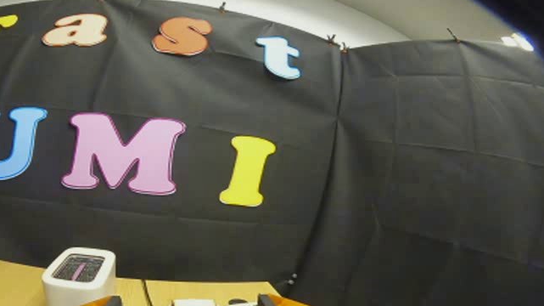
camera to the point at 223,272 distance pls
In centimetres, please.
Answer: 79.6
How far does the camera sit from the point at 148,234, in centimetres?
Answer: 68.2
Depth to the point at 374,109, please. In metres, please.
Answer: 0.944
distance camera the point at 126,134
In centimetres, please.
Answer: 67.0
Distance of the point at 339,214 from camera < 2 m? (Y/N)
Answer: Y.
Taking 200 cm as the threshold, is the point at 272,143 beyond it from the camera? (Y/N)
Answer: N.
